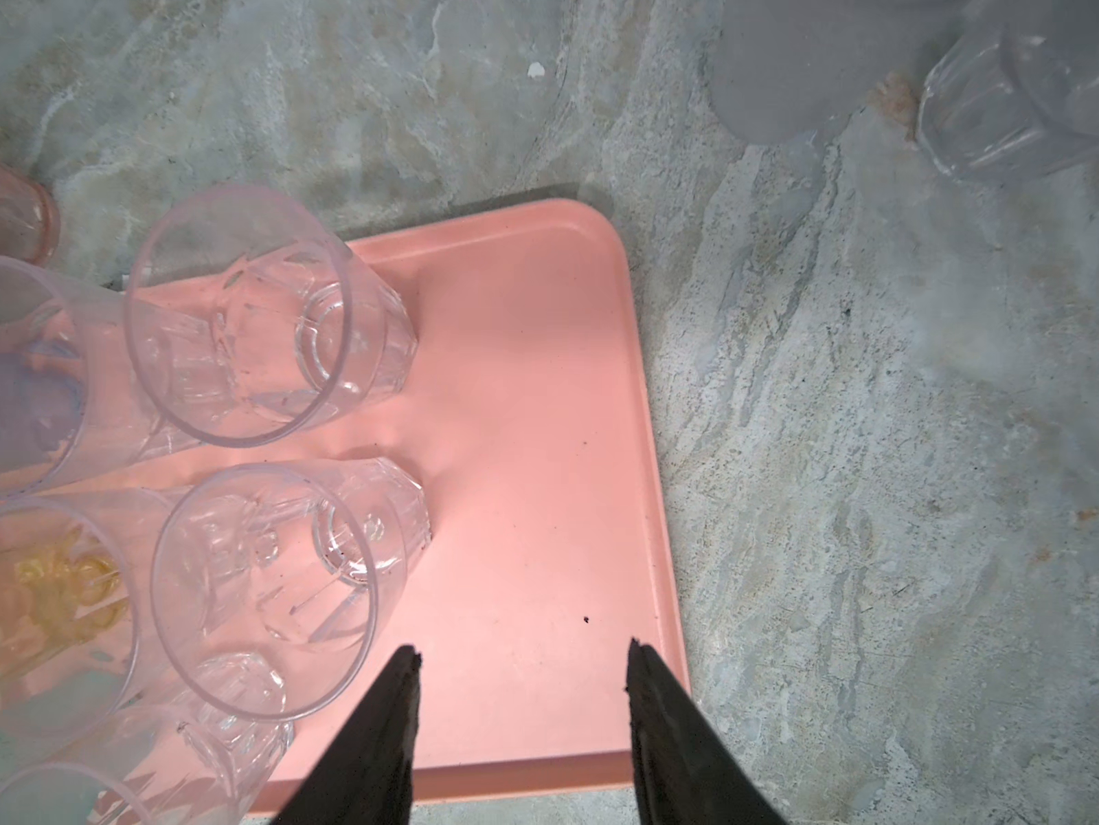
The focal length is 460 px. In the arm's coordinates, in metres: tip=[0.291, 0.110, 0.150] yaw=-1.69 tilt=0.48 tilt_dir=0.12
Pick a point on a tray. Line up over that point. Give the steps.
Tray: at (514, 425)
Where the gripper would land: (549, 511)
Offset right in the picture: about -0.018 m
Offset up in the picture: about 0.041 m
Picture right, in the arm's axes = (cos(yaw), sin(yaw)) = (cos(-1.69), sin(-1.69)) = (-0.119, -0.993)
Picture up, in the arm's axes = (-sin(yaw), cos(yaw)) = (0.993, -0.119)
Move = offset right * picture right + offset up * picture up = -0.018 * (-0.119, -0.993) + 0.041 * (0.993, -0.119) = (0.043, 0.013) m
New position = tip + move = (0.291, 0.110) + (0.043, 0.013) = (0.334, 0.123) m
Length of the move = sqrt(0.043^2 + 0.013^2) = 0.045 m
Lined up already (within 0.02 m)? 0.045 >= 0.02, so no
